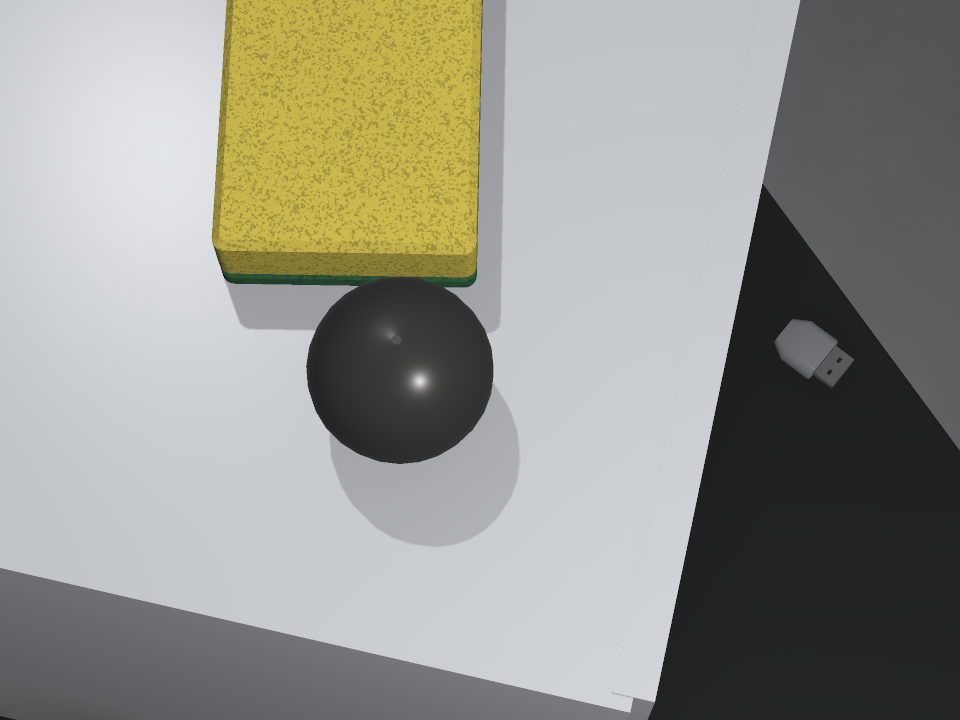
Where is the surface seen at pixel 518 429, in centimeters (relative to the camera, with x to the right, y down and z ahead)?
(0.9, 1.6, 52.0)

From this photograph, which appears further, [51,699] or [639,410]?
[51,699]

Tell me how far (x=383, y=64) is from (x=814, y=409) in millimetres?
363

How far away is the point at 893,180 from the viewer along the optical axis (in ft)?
5.058

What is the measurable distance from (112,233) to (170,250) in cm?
1.5

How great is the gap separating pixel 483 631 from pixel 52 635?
0.473ft

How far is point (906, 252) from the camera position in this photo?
1525 millimetres

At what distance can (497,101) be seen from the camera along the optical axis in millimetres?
547

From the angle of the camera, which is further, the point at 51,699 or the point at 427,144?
the point at 51,699

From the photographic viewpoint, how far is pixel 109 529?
1.684ft

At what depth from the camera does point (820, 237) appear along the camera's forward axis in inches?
60.18

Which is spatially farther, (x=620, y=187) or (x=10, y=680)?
(x=10, y=680)

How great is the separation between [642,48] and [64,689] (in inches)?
11.27

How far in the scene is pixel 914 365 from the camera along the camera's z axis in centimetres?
149.9

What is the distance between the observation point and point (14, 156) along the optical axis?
0.543m

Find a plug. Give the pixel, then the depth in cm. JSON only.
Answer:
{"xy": [812, 352], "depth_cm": 83.9}

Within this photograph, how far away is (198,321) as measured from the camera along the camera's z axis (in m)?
0.529

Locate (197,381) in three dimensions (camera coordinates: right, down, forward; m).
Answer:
(-0.067, 0.005, 0.525)
